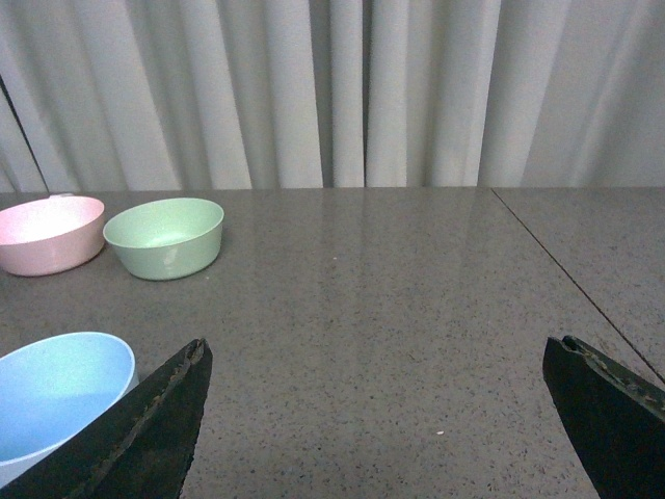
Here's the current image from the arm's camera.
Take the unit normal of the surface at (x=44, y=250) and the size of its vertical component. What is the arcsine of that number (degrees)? 13 deg
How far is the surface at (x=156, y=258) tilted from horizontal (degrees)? 76 deg
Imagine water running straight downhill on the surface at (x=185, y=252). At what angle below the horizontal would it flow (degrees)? 75 deg
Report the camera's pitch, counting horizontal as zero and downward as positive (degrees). 29 deg
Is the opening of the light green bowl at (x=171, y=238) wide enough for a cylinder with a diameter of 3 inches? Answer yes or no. yes
